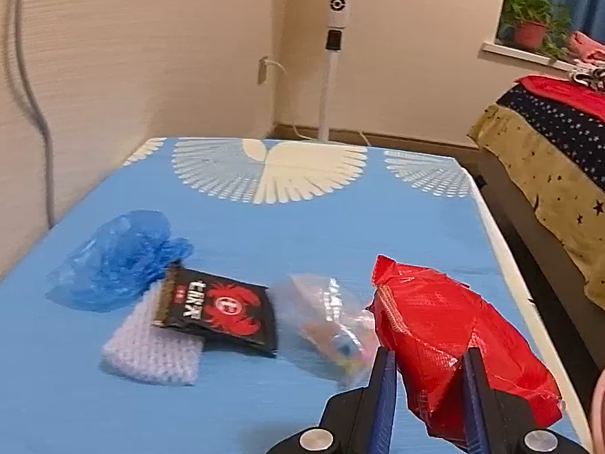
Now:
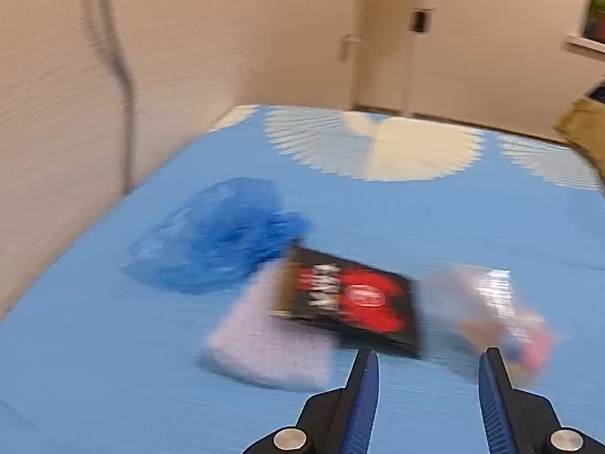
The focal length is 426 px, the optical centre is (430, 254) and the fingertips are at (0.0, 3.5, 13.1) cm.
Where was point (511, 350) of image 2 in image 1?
[347, 348]
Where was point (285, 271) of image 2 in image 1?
[164, 288]
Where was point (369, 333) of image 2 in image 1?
[231, 337]
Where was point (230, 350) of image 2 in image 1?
[121, 354]
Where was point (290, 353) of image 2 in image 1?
[166, 355]
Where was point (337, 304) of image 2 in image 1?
[203, 314]
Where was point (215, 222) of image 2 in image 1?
[116, 250]
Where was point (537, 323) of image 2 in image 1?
[364, 322]
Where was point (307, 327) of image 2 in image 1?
[180, 334]
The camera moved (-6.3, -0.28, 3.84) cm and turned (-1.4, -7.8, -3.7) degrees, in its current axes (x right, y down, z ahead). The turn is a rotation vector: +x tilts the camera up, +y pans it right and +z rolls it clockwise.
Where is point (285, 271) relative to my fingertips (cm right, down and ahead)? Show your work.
Match in image 1: (164, 288)
Lens distortion: too large to triangulate
Depth by eye ≈ 22.9 cm
Right of the camera ≈ -8.1 cm
Down from the camera ≈ 0.9 cm
From the fingertips = (right, down, depth) - fingertips = (-8.1, 0.9, 22.9) - (0.0, 3.5, 13.1) = (-8.1, -2.6, 9.8) cm
Would the fingertips close on that exact spot? no
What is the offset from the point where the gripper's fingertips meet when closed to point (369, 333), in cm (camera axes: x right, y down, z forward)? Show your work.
Match in image 1: (231, 337)
Lens distortion: too large to triangulate
Depth by eye ≈ 22.5 cm
Right of the camera = (x - centre x) × depth / focal length = (369 - 430) × 22.5 / 426 = -3.2 cm
Down from the camera = (y - centre y) × depth / focal length = (333 - 254) × 22.5 / 426 = 4.2 cm
From the fingertips = (right, down, depth) - fingertips = (-3.2, 4.2, 22.5) - (0.0, 3.5, 13.1) = (-3.2, 0.7, 9.4) cm
Would the fingertips close on that exact spot? no
